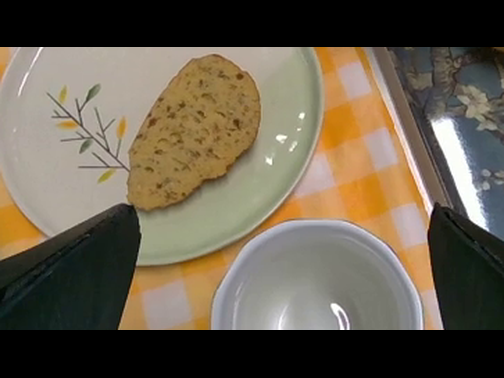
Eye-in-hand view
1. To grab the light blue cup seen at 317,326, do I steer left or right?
Right
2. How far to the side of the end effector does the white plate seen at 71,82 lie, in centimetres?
Left 15cm
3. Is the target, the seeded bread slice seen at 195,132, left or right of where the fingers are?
Left
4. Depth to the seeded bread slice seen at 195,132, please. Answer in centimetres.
32cm
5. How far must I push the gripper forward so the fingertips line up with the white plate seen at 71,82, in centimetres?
18cm
